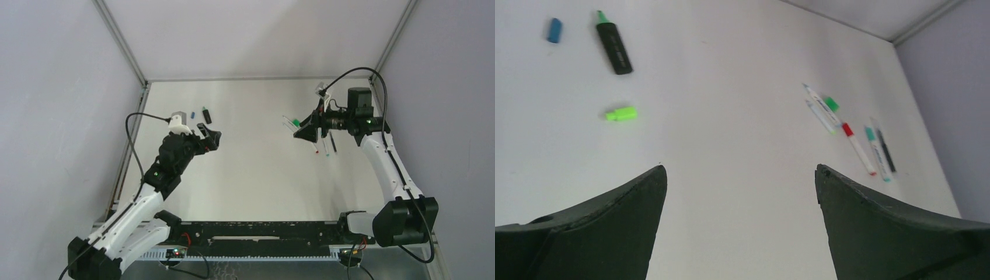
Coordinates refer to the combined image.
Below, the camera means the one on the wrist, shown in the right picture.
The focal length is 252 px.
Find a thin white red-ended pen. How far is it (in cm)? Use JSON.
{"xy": [859, 150], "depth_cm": 52.3}
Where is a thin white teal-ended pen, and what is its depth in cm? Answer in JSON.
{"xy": [877, 154], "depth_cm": 54.9}
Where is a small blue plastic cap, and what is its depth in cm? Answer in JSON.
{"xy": [554, 30], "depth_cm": 31.4}
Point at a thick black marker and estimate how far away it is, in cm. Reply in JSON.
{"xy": [614, 48], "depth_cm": 33.8}
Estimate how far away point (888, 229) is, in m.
0.075
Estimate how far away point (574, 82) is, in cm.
31.2
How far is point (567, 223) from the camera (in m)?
0.068
